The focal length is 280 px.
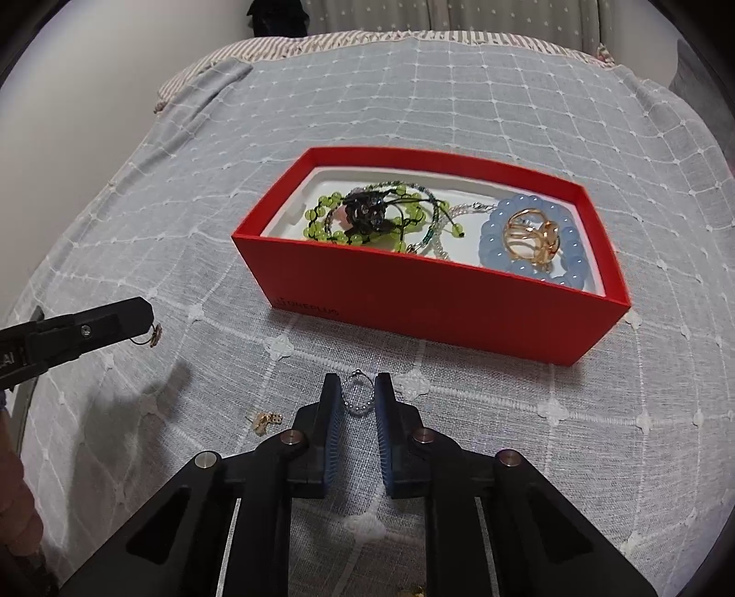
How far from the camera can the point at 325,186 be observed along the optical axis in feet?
0.526

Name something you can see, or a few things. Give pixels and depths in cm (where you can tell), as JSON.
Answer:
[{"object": "green bead bracelet", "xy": [329, 207]}, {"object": "gold ring", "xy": [533, 239]}, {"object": "blue bead bracelet", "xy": [496, 248]}, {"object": "small gold earring", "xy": [156, 338]}, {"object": "grey checked bedspread", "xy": [184, 230], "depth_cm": 24.1}, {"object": "loose gold earring", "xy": [263, 421], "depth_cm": 12.6}]

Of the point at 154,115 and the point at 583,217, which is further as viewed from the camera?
the point at 154,115

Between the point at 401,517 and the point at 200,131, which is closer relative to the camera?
the point at 401,517

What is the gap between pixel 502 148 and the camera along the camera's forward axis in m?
0.268

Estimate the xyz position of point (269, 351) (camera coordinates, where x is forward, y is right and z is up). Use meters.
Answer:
(0.147, -0.048, -0.023)

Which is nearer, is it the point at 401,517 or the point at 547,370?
the point at 401,517

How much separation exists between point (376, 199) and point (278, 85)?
2.272 ft

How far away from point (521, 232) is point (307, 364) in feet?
0.410

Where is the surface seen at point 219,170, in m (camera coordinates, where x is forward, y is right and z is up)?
(0.324, -0.195, 0.194)

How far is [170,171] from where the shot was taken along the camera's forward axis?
39.6 centimetres

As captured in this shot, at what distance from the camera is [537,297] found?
90 millimetres

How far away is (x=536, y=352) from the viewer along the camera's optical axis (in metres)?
0.116

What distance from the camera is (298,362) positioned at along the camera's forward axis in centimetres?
14.1

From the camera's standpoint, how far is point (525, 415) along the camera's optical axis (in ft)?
0.353

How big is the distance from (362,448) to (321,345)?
57 mm

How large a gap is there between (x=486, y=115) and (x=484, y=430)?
447 mm

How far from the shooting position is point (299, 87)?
511mm
